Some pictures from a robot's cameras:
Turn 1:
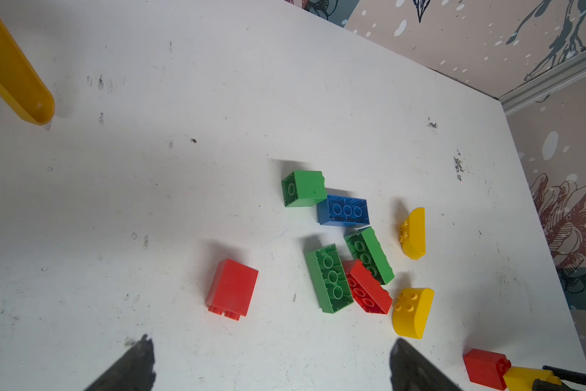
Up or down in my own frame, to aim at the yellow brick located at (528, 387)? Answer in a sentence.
From the wrist cam's viewpoint, getting the tool on the yellow brick located at (528, 387) means going down.
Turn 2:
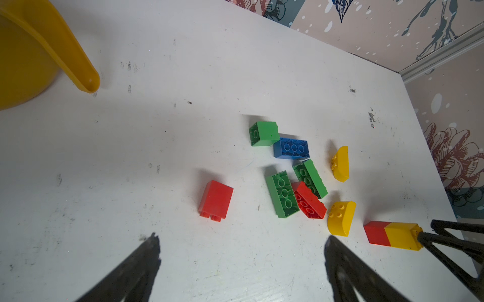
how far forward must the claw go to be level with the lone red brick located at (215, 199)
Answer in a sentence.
In the pointing direction, the distance still to close between the jaws and the lone red brick located at (215, 199) is 102 millimetres.
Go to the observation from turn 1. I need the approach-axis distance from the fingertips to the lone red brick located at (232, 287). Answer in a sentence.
The approach depth from the fingertips to the lone red brick located at (232, 287) is about 97 millimetres.
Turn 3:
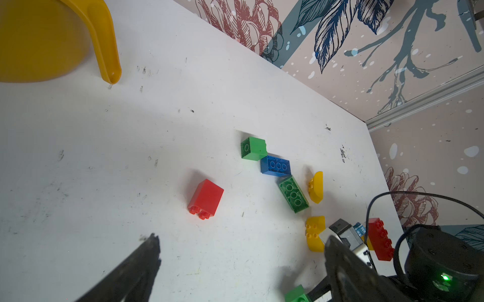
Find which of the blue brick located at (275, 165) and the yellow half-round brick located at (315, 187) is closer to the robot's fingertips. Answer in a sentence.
The hand is nearer to either the blue brick located at (275, 165) or the yellow half-round brick located at (315, 187), and that one is the blue brick.
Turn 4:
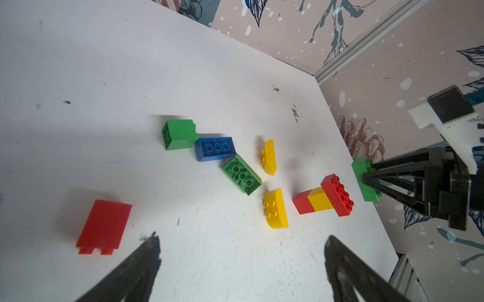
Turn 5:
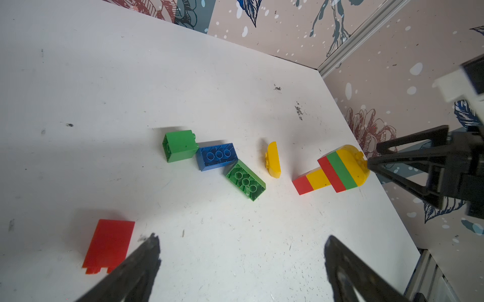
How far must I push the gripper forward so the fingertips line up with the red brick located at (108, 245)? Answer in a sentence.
Along the gripper's pointing direction, the red brick located at (108, 245) lies ahead of the fingertips by 43 millimetres.
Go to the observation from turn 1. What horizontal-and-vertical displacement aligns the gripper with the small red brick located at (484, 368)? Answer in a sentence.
In the plane perpendicular to the gripper's axis, the tool must move to align with the small red brick located at (484, 368) by 288 millimetres right and 236 millimetres down.
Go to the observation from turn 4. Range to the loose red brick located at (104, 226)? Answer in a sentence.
The range from the camera to the loose red brick located at (104, 226) is 158 millimetres.
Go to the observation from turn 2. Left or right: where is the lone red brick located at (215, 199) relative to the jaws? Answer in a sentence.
With respect to the fingers, the lone red brick located at (215, 199) is located on the left.
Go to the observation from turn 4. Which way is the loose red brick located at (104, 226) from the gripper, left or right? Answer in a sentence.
To center on the loose red brick located at (104, 226), the arm must translate left.
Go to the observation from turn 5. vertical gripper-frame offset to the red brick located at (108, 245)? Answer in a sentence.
From the hand camera's perspective, the red brick located at (108, 245) is offset from the gripper centerline by 63 millimetres down.
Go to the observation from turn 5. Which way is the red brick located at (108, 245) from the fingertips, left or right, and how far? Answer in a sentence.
Measured left/right from the fingertips, the red brick located at (108, 245) sits 126 millimetres left.
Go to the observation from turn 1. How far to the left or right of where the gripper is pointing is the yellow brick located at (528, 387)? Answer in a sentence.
To line the gripper up with the yellow brick located at (528, 387), it needs to move 304 millimetres right.
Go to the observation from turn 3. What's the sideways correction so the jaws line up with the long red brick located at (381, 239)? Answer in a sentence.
The side offset from the fingertips to the long red brick located at (381, 239) works out to 265 millimetres right.
